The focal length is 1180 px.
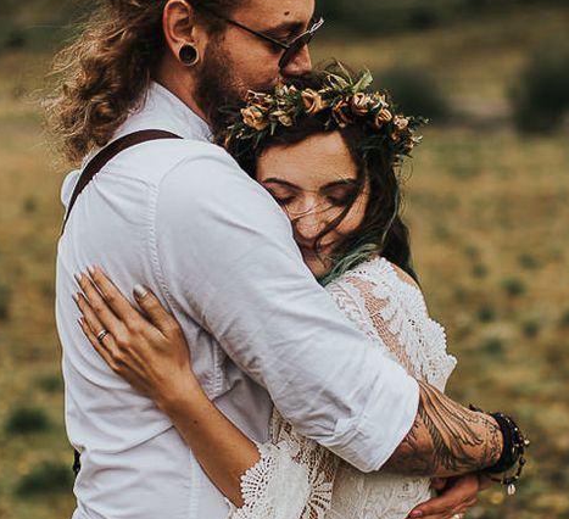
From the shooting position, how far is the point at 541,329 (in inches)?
505

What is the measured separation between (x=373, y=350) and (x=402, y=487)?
0.54m

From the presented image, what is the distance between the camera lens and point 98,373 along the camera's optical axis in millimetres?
2553

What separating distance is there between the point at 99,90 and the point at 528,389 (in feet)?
28.6

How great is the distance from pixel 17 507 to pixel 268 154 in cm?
557

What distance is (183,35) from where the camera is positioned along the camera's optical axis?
2.54 meters

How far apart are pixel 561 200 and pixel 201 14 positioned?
19259mm

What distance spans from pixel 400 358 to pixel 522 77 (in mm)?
32842

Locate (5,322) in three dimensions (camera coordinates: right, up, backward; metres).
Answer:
(-2.85, -0.64, -12.03)

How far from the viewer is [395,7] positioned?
57.0 metres

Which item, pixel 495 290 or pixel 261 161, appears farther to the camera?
pixel 495 290

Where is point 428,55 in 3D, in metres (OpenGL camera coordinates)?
(5.89, 8.37, -48.71)

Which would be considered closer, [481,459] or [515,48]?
[481,459]

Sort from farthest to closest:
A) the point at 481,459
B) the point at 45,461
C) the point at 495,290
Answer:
the point at 495,290 > the point at 45,461 > the point at 481,459

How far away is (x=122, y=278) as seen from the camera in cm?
242

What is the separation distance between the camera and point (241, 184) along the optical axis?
7.48 feet

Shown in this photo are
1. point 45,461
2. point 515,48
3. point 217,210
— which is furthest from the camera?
point 515,48

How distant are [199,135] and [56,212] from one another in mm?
15502

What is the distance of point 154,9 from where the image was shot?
254cm

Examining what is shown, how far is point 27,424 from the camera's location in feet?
29.4

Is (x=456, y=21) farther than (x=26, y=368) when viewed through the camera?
Yes

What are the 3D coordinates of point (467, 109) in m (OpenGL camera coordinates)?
(5.73, 4.72, -37.35)

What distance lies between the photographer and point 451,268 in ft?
51.1
